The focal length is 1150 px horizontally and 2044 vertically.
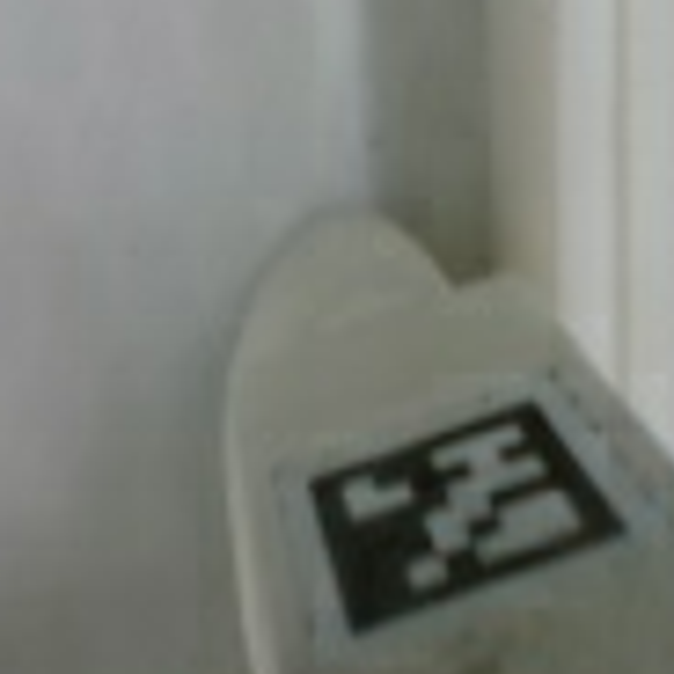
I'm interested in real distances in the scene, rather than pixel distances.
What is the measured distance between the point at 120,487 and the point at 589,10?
0.218 feet

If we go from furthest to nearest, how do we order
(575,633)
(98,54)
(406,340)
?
(98,54), (406,340), (575,633)

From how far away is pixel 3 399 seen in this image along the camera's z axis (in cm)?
14.3

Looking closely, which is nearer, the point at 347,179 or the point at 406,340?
the point at 406,340

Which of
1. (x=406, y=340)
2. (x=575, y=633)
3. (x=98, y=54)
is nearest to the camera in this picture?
(x=575, y=633)

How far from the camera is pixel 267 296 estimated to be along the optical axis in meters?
0.14

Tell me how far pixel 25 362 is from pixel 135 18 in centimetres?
2.8

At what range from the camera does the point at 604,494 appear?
83 millimetres

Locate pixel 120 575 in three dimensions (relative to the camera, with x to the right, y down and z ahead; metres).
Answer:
(-0.028, 0.017, 0.148)

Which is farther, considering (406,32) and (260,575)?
(406,32)

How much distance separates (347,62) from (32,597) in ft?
0.18

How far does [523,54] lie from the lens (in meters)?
0.13

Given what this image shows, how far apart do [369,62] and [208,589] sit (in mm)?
43

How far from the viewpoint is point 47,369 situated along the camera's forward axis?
14.3 centimetres

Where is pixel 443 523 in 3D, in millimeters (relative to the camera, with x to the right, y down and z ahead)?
(8, 8, 86)

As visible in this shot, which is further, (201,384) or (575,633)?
(201,384)

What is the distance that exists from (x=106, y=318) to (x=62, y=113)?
0.049 feet

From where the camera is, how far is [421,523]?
8.7 centimetres

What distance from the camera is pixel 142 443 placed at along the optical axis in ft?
0.48

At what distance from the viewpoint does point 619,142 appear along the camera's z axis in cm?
12.4

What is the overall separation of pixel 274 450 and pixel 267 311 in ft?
0.14

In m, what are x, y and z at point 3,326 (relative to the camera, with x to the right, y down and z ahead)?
(-0.041, -0.001, 0.142)

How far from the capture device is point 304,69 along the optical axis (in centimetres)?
14.3
